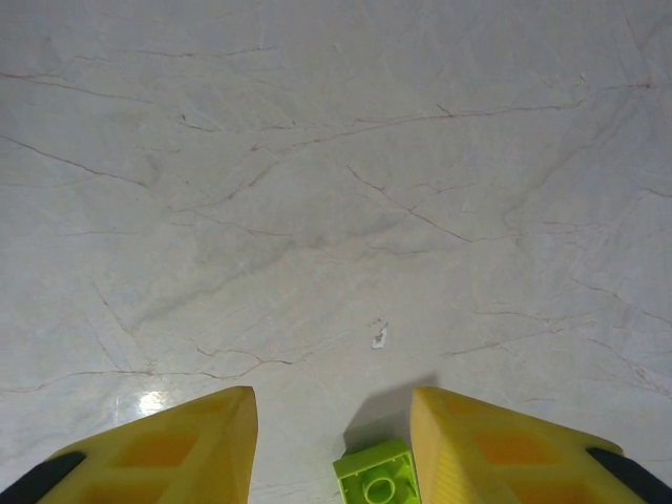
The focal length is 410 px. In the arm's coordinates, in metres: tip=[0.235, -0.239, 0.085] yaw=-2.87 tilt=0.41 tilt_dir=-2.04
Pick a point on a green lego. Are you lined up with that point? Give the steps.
Green lego: pixel (376, 478)
Where the gripper would land: (280, 320)
Gap right in the image ~ 0.035 m
Gap up in the image ~ -0.067 m
Image right, in the arm's axes = (cos(yaw), sin(yaw)) = (cos(-2.87), sin(-2.87)) = (-0.963, -0.268)
Image up, in the arm's axes = (-sin(yaw), cos(yaw)) = (0.268, -0.963)
Move = gap right * image right + gap up * image up = 0.035 * (-0.963, -0.268) + (-0.067) * (0.268, -0.963) = (-0.052, 0.055) m
Target = tip + move = (0.235, -0.239) + (-0.052, 0.055) = (0.183, -0.184) m
Distance to move = sqrt((-0.052)**2 + 0.055**2) = 0.076 m
Lined up (within 0.02 m)? 0.076 >= 0.02, so no
